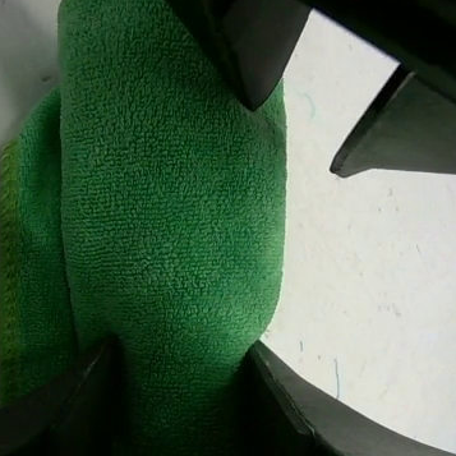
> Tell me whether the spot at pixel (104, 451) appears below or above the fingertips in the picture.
below
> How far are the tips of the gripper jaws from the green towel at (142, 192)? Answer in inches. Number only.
2.0
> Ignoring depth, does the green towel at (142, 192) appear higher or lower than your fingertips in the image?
higher
